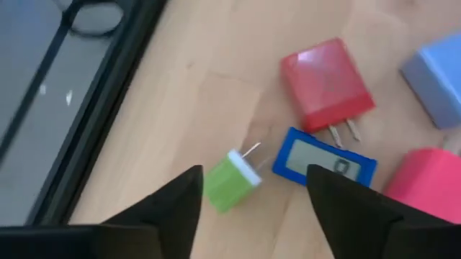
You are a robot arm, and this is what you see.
Query: Find a green block and give the pixel.
Result: column 230, row 180
Query: Where in the image do you see a pale blue block, and how far from the camera (in cm)?
Result: column 436, row 72, 14.8 centimetres
Query: Is the pink block at column 425, row 183 left or right of the gripper, and by how much?
Result: Right 9.8 centimetres.
Query: Where in the image can you see a red block?
Result: column 325, row 83
